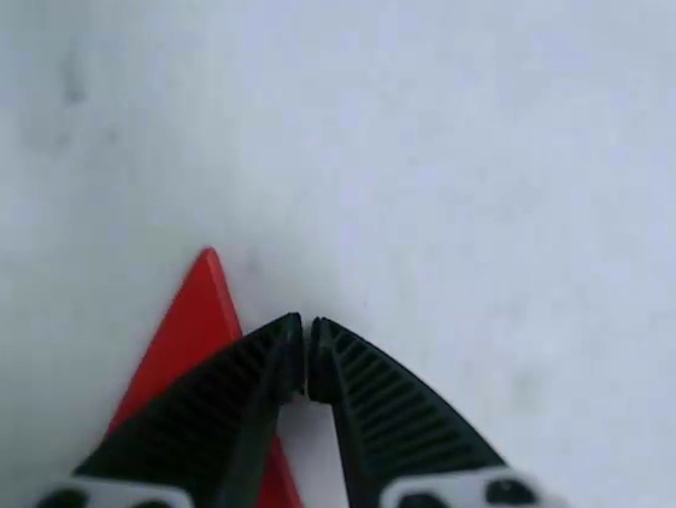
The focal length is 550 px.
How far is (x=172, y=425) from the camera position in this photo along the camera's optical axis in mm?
90

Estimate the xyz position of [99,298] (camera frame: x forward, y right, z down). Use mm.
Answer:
(147, -65, 12)

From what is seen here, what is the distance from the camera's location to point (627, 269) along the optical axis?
15.0cm

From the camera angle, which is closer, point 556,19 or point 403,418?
point 403,418

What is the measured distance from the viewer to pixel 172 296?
147 millimetres

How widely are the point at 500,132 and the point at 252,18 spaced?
74mm

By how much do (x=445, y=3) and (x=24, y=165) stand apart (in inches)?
4.86

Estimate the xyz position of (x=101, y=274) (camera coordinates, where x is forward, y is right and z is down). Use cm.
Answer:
(14.8, -6.5, 0.6)

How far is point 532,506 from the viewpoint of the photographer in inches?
2.96

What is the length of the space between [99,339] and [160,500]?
8.5 cm

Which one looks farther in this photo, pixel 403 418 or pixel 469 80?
pixel 469 80

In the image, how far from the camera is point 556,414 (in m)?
0.150

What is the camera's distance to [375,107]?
14.8 centimetres

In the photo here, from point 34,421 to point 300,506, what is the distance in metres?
0.075

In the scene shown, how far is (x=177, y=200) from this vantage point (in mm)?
148

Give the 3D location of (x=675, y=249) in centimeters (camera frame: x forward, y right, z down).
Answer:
(15.0, 9.0, -0.1)

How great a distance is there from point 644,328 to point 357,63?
104mm

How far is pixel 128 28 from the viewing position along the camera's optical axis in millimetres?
146

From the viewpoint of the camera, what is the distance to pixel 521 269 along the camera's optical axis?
150mm

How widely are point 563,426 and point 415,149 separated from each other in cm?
8.4
